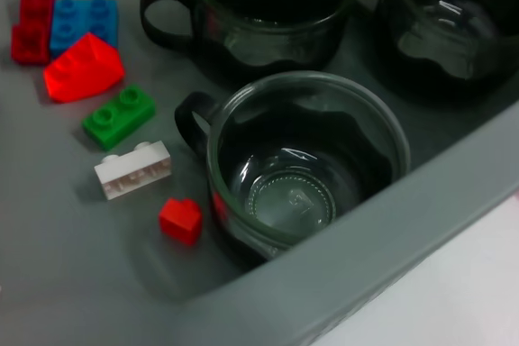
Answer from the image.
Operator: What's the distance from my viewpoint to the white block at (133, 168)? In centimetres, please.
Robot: About 23.8 centimetres
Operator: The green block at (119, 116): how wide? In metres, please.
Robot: About 0.017 metres
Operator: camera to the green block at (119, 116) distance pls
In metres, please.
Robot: About 0.254 metres
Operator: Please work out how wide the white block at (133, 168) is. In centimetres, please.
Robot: About 1.7 centimetres
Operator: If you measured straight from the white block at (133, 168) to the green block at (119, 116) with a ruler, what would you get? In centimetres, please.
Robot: About 3.2 centimetres
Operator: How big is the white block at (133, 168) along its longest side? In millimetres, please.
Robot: About 32 millimetres
